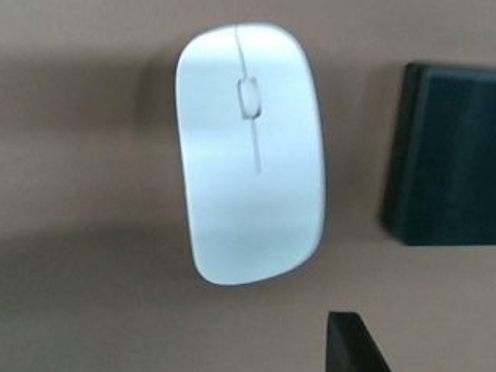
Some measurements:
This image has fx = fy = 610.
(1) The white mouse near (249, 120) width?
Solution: 2.3 inches
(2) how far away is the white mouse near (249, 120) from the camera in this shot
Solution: 9.4 inches
